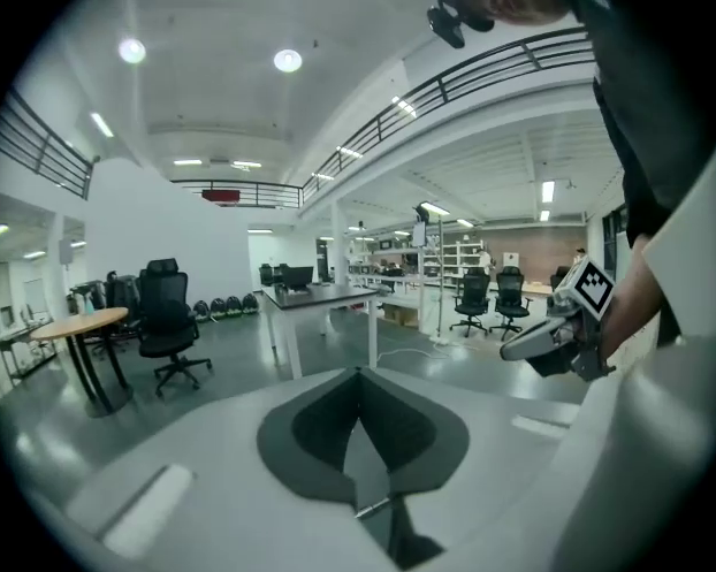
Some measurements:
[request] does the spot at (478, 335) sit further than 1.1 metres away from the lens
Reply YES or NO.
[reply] YES
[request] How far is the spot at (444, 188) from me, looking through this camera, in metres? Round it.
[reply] 3.43 metres
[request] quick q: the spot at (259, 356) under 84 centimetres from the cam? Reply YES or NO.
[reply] NO
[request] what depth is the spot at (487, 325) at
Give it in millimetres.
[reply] 2999 millimetres
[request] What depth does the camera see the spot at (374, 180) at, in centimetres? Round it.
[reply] 265 centimetres
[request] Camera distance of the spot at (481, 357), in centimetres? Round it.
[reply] 155 centimetres
